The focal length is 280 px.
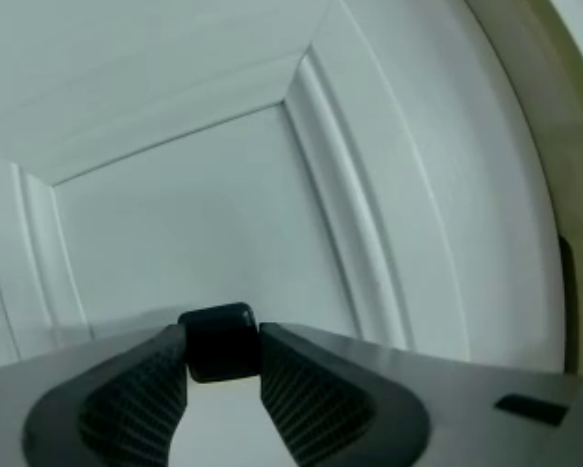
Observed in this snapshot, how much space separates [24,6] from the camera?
9.9 centimetres

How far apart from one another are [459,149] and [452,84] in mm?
38

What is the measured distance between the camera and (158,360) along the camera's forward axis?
0.08 m

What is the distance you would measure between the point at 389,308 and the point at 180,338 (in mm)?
99

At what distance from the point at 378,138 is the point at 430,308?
8.9cm

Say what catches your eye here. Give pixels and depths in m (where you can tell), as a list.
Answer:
- drawer [184,219]
- small black knob [221,343]: 0.102 m

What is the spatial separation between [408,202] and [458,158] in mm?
46

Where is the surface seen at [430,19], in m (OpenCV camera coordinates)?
(0.091, -0.123, 0.138)

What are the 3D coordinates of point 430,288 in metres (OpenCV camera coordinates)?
(0.071, 0.028, 0.142)

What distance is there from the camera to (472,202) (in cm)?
15.3

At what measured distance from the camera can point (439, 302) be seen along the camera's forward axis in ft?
0.47

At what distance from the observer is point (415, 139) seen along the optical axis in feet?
0.47

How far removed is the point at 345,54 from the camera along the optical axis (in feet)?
0.43

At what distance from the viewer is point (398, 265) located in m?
0.14

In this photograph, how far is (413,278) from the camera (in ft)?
0.46
